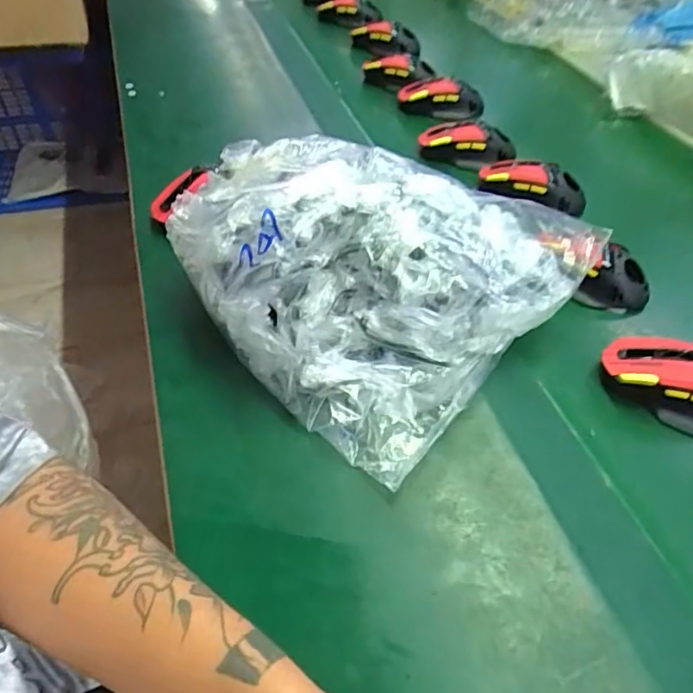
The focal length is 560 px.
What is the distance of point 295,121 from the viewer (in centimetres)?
83.8

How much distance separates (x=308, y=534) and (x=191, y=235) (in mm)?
263

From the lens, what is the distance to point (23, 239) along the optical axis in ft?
5.361

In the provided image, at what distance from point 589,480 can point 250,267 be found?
29.2 cm

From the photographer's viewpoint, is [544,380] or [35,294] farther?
[35,294]

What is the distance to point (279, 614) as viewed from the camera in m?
0.341

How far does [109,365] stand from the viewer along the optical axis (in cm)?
143.2

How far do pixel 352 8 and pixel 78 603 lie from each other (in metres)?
0.944

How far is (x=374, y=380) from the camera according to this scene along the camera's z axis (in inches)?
16.62

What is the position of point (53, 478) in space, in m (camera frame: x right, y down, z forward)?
(-0.174, 0.079, 0.332)

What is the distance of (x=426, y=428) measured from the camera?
16.67 inches

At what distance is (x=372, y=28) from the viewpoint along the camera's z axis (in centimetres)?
86.9

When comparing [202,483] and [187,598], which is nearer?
[187,598]

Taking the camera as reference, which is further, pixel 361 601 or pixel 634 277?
pixel 634 277

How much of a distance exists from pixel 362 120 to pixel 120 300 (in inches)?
37.71

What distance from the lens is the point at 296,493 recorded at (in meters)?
0.395

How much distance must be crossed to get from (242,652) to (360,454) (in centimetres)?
16.3

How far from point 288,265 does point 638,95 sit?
59.6 cm

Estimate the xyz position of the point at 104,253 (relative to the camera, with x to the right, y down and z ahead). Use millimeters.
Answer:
(-685, -262, 1579)

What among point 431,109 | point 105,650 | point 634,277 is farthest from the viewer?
point 431,109

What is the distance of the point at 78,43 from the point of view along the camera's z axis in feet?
4.481

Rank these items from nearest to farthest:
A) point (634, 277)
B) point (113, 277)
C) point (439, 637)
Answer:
point (439, 637)
point (634, 277)
point (113, 277)

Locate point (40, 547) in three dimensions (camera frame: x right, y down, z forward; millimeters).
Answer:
(-169, 111, 307)
